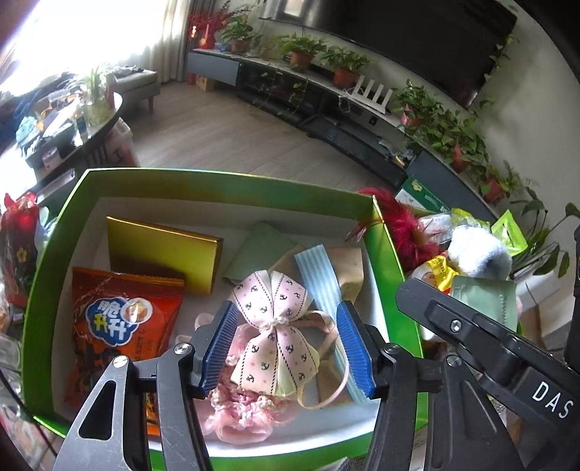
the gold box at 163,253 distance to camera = 5.8 in
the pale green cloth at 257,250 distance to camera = 7.5 in
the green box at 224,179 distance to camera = 6.5 in
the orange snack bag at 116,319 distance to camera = 4.4 in
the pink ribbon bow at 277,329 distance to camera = 5.2 in
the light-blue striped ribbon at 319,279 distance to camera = 7.0 in
